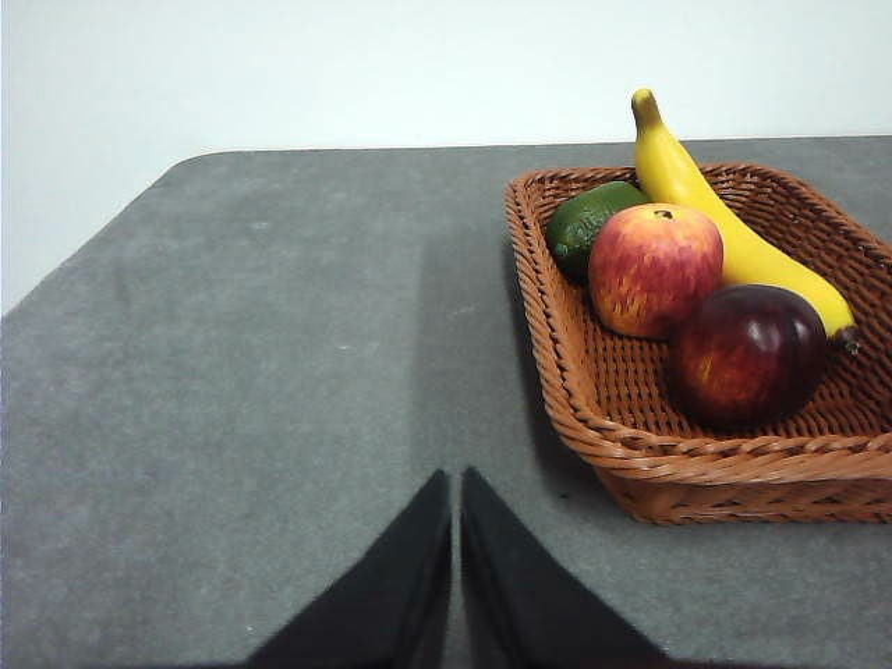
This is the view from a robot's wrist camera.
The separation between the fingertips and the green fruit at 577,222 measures 291 mm.
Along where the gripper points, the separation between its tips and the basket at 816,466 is 71 mm.
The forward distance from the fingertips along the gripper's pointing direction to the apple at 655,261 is 206 mm.
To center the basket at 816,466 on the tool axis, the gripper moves 114 mm right and 39 mm down.
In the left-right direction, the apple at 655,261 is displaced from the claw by 99 mm right.
